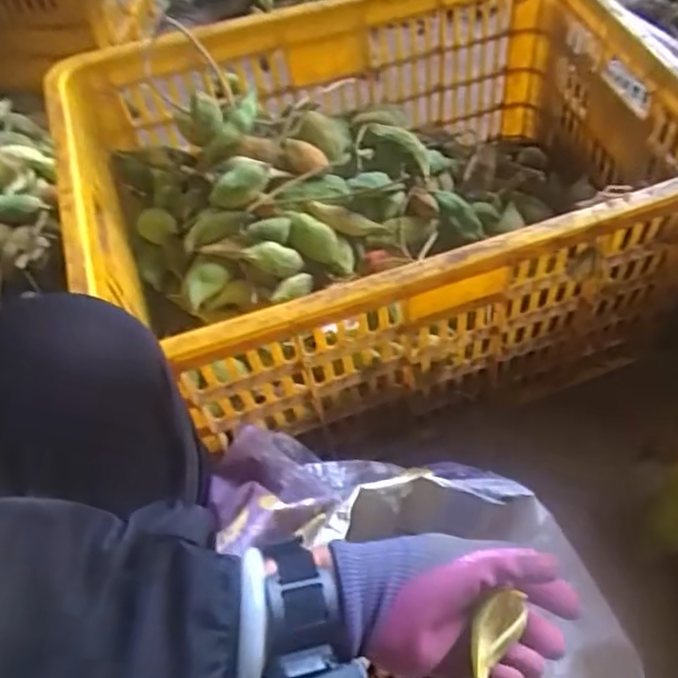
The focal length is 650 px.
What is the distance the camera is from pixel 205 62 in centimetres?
73.1

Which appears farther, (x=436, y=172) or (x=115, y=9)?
(x=115, y=9)

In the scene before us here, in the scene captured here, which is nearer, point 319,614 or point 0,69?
point 319,614

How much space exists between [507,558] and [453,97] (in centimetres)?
69.5

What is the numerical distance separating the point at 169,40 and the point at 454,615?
648 mm

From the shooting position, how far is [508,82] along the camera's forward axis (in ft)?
2.924

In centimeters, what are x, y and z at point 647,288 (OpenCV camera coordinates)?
(32.8, -5.4, 65.9)

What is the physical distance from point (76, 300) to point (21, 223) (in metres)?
0.487

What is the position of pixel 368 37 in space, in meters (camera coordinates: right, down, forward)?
(0.038, -0.357, 0.783)

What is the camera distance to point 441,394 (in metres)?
0.709

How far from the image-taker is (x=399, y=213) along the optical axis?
70.8cm

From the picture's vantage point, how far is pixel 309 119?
0.721 metres

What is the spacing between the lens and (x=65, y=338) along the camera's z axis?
14.82 inches

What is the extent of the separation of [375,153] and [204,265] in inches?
9.15

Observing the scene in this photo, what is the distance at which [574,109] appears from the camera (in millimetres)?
823

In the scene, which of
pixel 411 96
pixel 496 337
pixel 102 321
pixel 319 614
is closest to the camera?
pixel 319 614

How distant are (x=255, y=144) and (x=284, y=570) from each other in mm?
507

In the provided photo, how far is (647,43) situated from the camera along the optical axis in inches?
25.25

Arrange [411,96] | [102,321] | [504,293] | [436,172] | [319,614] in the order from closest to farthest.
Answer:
1. [319,614]
2. [102,321]
3. [504,293]
4. [436,172]
5. [411,96]

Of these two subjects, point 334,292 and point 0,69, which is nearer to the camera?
point 334,292

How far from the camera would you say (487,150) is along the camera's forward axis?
30.86 inches

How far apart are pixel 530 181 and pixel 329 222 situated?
0.262 m

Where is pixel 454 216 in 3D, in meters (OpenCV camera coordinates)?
(0.133, -0.137, 0.725)
